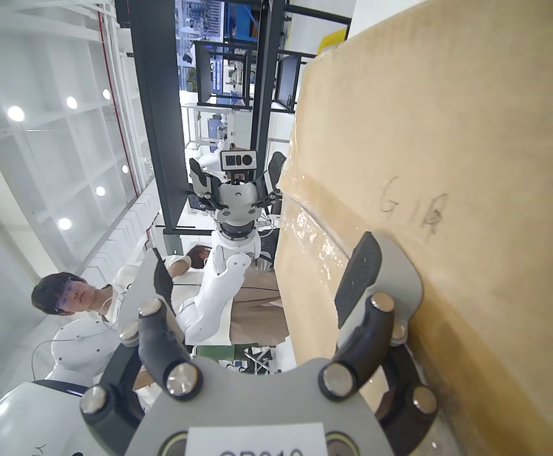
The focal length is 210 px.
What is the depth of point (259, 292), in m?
0.92
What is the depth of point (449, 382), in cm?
7.0
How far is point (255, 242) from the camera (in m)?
0.42
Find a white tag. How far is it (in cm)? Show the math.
Pixel: (306, 439)
Edges: (187, 439), (325, 439)
Size in pixels = 325 - 187 = 138 px
Real size ≈ 3.1 cm
Distance = focal length × real size / size in pixels = 210 × 3.1 / 138 = 4.7 cm
